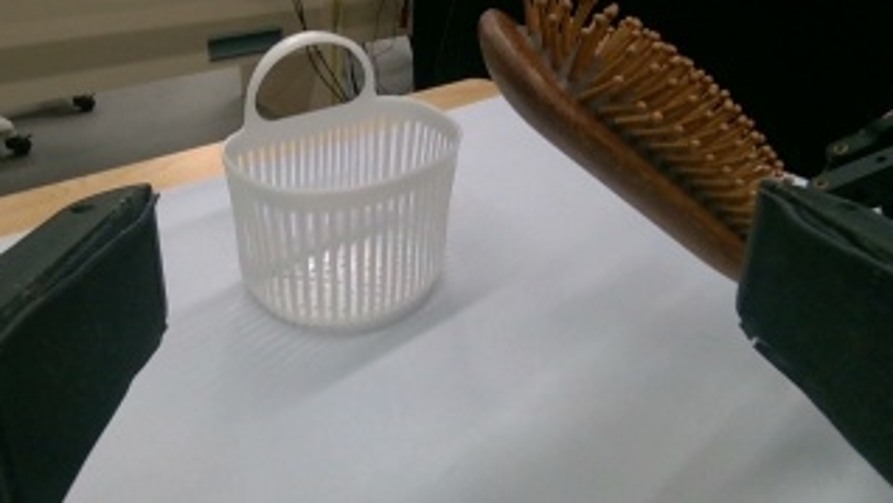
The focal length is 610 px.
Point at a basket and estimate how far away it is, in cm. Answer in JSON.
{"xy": [338, 203], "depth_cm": 29.0}
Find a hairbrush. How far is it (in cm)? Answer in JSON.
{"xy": [630, 133], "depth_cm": 17.9}
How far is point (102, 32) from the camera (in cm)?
139.0
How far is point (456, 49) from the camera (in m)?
1.587
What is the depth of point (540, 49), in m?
0.187
